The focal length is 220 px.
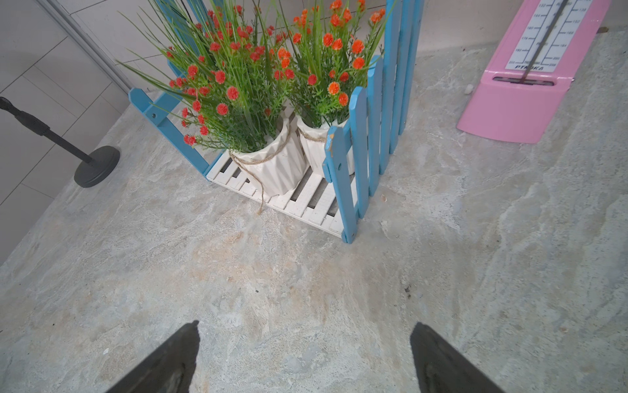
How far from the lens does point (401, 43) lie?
21.1cm

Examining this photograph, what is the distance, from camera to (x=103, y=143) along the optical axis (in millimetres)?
636

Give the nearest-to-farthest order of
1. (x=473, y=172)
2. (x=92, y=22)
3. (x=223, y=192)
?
(x=473, y=172), (x=223, y=192), (x=92, y=22)

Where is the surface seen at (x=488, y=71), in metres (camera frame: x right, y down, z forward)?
(0.223, -0.151, 0.267)

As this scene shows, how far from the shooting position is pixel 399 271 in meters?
0.260

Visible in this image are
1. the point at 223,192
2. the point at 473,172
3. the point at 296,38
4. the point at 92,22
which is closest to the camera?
the point at 296,38

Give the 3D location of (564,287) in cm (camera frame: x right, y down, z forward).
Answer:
(25.2, 7.4, 21.3)

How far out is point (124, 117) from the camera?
68.1 cm

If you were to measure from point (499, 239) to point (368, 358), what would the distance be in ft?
0.626

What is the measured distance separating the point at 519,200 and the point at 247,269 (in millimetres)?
354

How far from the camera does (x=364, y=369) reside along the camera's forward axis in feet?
0.744

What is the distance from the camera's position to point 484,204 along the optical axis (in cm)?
26.7

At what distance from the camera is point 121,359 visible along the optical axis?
0.308m

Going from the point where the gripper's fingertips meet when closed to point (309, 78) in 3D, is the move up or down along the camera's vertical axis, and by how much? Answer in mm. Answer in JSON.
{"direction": "up", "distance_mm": 160}

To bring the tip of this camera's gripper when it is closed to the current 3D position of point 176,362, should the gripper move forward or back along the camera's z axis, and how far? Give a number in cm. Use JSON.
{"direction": "back", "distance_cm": 1.9}

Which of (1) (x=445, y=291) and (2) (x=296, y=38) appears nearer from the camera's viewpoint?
(2) (x=296, y=38)

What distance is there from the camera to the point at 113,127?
2.177 feet

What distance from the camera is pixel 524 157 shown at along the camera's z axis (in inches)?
11.03

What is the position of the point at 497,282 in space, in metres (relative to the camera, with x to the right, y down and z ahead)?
(0.201, 0.075, 0.230)

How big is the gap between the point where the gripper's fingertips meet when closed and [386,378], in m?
0.184

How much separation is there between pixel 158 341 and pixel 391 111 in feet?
1.354

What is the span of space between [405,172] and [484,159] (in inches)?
3.89

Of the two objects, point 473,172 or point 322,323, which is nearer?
point 322,323

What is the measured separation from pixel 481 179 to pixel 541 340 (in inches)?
6.58

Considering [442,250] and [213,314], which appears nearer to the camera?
[442,250]

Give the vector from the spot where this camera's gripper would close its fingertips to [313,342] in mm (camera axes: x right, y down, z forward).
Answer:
(8, 95, 157)

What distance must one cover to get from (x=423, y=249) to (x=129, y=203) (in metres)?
0.560
